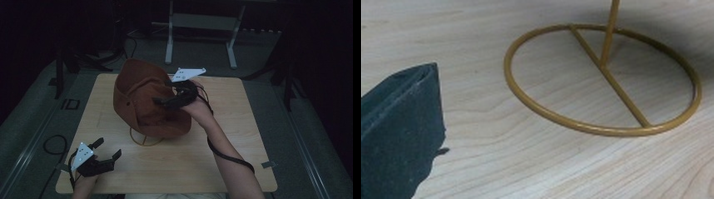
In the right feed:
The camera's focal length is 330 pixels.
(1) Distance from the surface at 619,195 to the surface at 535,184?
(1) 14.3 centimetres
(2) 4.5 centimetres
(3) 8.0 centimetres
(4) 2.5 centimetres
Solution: (2) 4.5 centimetres
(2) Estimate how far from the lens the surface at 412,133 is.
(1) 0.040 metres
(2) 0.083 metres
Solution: (2) 0.083 metres
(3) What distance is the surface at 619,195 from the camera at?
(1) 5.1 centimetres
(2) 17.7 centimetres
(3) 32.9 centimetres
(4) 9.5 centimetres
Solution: (2) 17.7 centimetres
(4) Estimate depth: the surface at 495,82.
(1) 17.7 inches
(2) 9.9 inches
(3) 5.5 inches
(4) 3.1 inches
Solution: (2) 9.9 inches
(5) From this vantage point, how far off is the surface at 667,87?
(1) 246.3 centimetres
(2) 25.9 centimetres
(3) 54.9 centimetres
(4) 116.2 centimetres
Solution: (2) 25.9 centimetres
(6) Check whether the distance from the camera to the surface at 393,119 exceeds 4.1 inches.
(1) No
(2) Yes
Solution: (1) No
